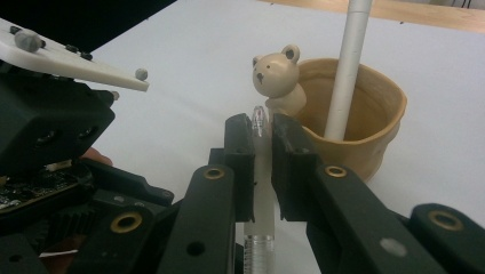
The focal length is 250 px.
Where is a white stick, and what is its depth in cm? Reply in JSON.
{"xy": [342, 99], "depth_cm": 15.6}
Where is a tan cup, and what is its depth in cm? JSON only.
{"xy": [379, 99], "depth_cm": 15.4}
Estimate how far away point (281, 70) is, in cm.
13.4
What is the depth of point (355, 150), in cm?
12.7
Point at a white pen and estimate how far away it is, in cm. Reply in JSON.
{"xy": [257, 230], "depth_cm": 7.8}
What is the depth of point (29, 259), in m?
0.072
